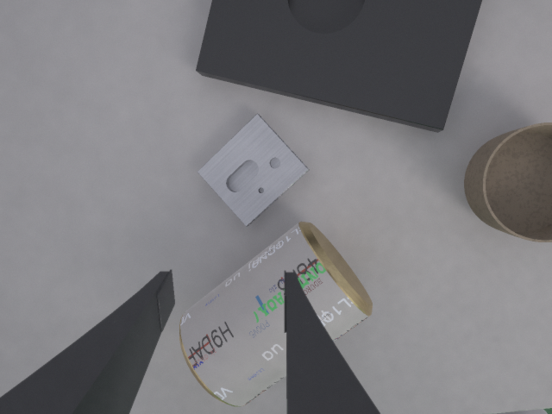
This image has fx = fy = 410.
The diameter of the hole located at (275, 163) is 0.3 inches.
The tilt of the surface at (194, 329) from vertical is 46 deg.
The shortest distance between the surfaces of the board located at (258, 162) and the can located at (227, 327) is 1.0 inches.
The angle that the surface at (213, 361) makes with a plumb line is 83 deg.
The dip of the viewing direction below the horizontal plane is 81 deg.
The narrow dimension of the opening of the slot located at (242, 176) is 0.5 inches.
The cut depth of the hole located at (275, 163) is 0.2 inches.
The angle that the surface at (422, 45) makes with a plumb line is 90 deg.
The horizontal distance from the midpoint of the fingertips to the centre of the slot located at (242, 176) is 2.0 inches.
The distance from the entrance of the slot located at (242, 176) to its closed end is 0.3 inches.
